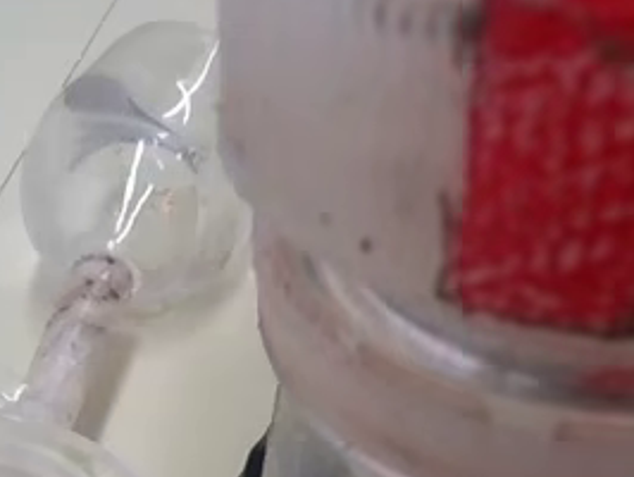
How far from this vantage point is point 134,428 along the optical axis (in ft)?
0.895

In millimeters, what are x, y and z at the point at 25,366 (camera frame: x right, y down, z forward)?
(-88, 40, 300)

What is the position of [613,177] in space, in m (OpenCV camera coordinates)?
(0.023, -0.005, 0.071)

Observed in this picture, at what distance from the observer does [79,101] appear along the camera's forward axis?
298mm

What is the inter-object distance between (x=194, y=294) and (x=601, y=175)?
0.250m

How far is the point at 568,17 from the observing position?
0.065 m

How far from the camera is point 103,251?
283 mm

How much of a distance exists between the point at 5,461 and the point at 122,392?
0.230 feet

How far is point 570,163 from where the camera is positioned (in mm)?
71

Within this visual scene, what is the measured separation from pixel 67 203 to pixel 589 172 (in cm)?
23.9

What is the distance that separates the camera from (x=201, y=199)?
0.304 m

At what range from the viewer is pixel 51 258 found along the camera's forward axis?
0.950 feet

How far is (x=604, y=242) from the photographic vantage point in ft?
0.236

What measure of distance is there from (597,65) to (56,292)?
28.2 centimetres

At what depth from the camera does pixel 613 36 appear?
0.065 metres

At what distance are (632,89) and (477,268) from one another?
18mm

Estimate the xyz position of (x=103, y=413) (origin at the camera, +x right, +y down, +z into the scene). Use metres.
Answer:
(-0.061, 0.051, 0.279)
